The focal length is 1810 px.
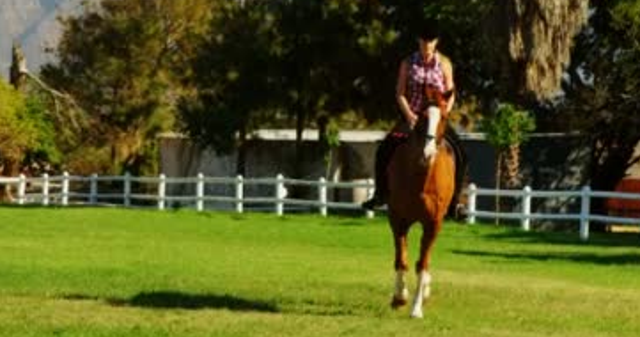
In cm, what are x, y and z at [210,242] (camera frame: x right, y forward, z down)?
(-195, 3210, 131)

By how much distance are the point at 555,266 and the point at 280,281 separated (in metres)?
6.46

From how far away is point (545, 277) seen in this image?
2408 cm

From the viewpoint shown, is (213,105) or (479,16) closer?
(479,16)

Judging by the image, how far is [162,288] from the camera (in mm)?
20177

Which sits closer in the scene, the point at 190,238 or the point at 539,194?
the point at 190,238

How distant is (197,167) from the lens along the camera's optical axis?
73748 millimetres

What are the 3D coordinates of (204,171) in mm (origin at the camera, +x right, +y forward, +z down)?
(-4686, 73496, 108)

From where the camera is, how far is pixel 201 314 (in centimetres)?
1703

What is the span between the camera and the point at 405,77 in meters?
17.7

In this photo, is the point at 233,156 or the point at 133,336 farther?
the point at 233,156

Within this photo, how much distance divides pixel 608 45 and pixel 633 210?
5394 millimetres

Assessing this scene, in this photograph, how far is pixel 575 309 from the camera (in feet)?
61.0

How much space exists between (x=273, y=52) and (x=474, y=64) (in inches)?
318

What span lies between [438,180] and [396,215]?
581mm

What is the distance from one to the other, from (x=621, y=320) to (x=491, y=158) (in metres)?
38.6

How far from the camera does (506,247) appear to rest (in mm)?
32392

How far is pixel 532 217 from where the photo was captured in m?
40.5

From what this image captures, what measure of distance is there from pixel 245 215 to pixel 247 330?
102 ft

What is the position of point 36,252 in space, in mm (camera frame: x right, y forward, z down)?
(-4202, 26811, 1247)

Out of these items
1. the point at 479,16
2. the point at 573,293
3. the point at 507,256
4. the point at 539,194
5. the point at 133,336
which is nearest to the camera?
the point at 133,336

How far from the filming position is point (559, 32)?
45.5m

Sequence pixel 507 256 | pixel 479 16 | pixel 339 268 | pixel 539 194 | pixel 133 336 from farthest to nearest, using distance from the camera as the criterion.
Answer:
pixel 479 16
pixel 539 194
pixel 507 256
pixel 339 268
pixel 133 336
